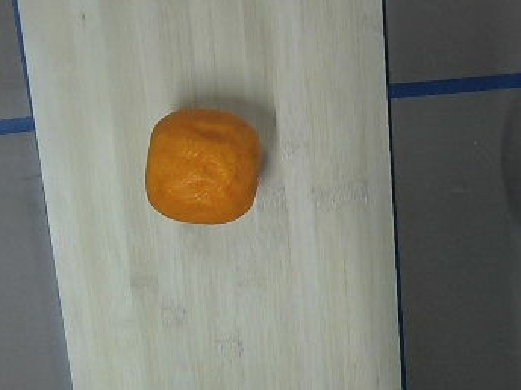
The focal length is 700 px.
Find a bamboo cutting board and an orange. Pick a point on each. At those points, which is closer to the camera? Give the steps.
Bamboo cutting board: pixel (256, 319), depth ≈ 50.1 cm
Orange: pixel (206, 151), depth ≈ 42.0 cm
Depths: 42.0 < 50.1
Closer: orange
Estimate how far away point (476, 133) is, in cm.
48.3
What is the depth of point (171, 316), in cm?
50.2
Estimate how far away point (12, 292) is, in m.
0.512
